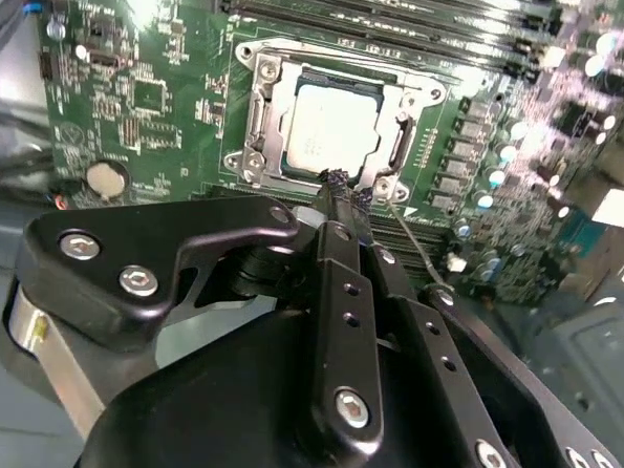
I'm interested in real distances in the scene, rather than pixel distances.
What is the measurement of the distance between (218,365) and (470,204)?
0.666 ft

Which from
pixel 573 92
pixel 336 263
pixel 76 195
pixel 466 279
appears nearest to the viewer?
pixel 336 263

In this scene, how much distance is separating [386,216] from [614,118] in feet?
0.394

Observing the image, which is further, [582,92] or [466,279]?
[466,279]

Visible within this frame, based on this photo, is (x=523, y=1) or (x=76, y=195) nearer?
(x=523, y=1)

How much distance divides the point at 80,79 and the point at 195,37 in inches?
2.46

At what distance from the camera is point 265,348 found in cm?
7.5

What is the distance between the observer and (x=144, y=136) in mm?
216

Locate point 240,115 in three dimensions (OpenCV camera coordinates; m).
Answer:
(-0.036, -0.060, 0.210)

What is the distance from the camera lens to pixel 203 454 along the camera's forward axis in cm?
5.4

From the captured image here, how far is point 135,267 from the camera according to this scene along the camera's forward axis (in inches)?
2.92

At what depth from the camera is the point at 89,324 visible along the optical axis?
0.068 metres

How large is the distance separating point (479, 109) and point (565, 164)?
0.202 feet

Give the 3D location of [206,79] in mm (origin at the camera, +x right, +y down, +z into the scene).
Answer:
(-52, -75, 201)

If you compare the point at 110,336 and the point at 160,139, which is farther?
the point at 160,139

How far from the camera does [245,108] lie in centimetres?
20.8

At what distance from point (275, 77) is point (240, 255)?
4.62 inches

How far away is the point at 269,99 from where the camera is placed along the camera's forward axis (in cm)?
20.2

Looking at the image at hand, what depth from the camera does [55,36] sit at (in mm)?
189

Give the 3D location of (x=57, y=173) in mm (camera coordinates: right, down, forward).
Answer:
(-141, -33, 227)

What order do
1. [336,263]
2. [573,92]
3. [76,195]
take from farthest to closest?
[76,195], [573,92], [336,263]

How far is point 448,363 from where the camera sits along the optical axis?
0.276 ft

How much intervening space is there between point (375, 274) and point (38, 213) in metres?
0.234
